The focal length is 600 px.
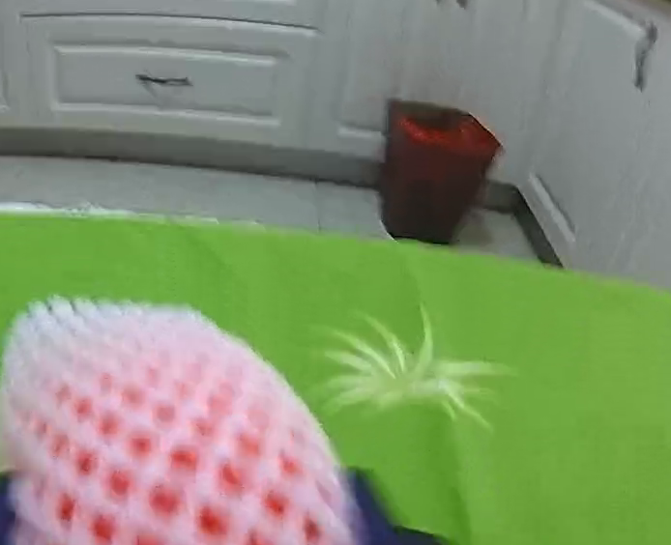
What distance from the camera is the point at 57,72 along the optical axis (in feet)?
4.38

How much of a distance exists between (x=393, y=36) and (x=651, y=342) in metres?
1.25

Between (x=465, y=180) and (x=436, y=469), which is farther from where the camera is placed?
(x=465, y=180)

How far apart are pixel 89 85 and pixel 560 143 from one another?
1158mm

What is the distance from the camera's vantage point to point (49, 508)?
8.5 cm

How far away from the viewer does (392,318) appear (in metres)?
0.23

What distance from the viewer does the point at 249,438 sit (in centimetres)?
9.8

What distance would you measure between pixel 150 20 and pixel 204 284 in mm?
1280

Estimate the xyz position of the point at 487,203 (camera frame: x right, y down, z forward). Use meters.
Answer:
(0.423, -0.191, 1.599)

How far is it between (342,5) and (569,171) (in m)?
0.64

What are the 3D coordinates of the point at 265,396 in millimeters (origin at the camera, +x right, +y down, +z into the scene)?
(-13, 23, 110)

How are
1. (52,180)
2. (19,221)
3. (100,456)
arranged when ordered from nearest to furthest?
(100,456), (19,221), (52,180)

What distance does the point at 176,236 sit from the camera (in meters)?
0.24

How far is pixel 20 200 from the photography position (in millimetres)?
1319

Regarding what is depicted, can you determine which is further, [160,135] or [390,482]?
[160,135]

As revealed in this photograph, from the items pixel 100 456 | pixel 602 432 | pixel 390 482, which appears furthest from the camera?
pixel 602 432

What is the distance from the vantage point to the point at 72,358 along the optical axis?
0.11 metres

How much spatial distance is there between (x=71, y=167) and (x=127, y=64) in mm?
339

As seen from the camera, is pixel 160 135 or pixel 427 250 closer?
pixel 427 250

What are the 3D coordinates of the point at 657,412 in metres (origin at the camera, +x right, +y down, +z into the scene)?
(0.136, 0.051, 0.215)

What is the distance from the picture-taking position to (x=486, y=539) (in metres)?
0.16

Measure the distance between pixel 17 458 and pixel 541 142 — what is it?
1.51m

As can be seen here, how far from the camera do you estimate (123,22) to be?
1.28 m
